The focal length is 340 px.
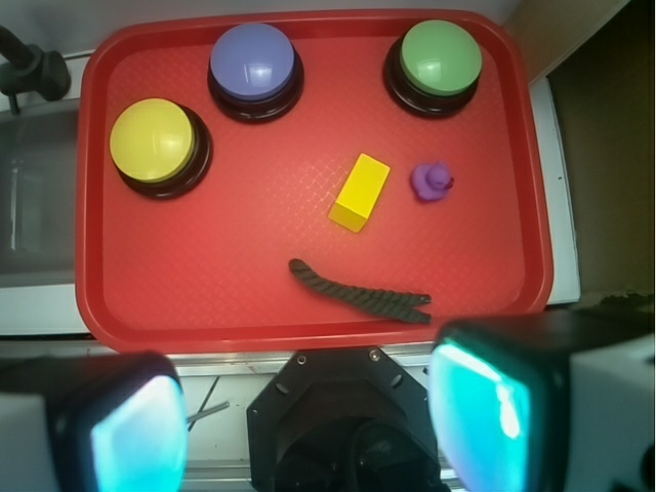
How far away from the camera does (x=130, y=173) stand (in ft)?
0.86

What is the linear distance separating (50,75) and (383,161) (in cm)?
31.3

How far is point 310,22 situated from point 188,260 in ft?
0.78

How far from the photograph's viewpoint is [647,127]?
0.22 metres

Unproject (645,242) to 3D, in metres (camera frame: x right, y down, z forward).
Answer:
(0.262, -0.007, 0.238)

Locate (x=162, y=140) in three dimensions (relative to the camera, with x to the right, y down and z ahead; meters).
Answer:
(-0.117, -0.087, 0.261)

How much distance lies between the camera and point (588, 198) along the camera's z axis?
0.29 metres

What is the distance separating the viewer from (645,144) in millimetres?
228

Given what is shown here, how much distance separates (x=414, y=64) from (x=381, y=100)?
0.04 m

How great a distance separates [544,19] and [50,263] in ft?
1.59

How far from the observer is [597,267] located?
28.7 centimetres

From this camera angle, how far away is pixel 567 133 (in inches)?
12.04

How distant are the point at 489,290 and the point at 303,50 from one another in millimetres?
274

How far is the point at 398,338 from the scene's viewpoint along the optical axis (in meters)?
0.28

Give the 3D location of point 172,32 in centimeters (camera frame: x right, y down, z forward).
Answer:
(-12.6, -19.8, 29.1)

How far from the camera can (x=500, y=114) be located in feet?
1.00

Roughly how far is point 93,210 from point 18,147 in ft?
0.38

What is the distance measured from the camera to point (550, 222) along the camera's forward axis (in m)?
0.30
